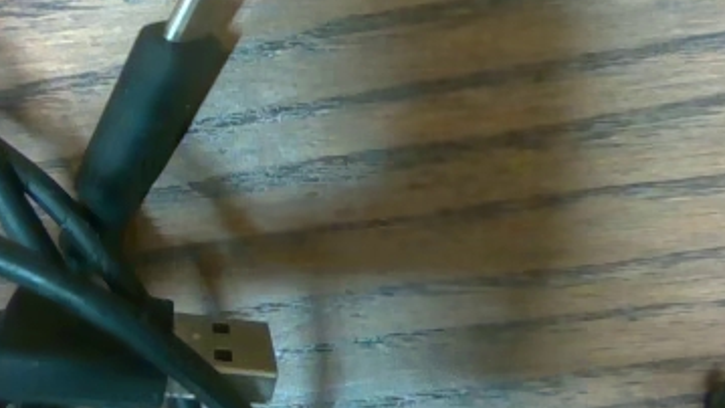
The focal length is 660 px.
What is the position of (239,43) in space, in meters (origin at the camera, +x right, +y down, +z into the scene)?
(-0.016, -0.021, 0.086)

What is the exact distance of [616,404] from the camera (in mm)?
98

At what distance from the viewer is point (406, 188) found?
9.1cm

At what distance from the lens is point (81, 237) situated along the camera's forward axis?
0.284 ft

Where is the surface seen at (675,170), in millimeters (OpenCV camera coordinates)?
(43, -5, 88)

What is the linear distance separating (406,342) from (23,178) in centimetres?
5.6

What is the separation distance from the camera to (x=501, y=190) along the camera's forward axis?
0.09 meters

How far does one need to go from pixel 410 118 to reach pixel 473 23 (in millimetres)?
15

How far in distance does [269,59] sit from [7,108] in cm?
3.7

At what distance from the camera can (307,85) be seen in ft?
0.29

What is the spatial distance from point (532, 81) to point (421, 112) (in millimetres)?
15

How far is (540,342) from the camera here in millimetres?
96

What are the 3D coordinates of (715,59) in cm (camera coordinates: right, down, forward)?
(4.7, -1.9, 8.3)

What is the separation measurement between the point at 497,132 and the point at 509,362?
0.113ft

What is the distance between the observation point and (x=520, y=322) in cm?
9.5

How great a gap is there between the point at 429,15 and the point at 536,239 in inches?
1.35

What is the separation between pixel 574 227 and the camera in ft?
0.30

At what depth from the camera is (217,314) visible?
0.10 metres
